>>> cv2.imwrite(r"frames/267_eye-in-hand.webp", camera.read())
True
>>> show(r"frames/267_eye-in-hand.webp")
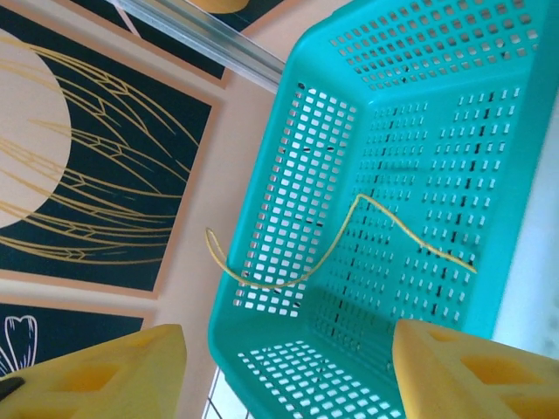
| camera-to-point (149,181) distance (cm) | 51.5 |
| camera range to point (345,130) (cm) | 39.5 |
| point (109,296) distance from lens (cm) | 50.5 |
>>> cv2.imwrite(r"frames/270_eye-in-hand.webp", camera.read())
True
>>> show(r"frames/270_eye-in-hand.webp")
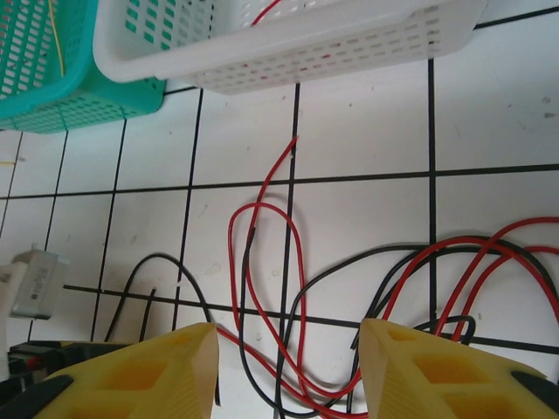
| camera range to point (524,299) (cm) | 18.9 |
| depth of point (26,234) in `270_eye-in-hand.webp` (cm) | 40.8 |
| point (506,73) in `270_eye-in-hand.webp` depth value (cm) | 21.4 |
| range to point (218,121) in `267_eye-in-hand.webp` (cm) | 55.5 |
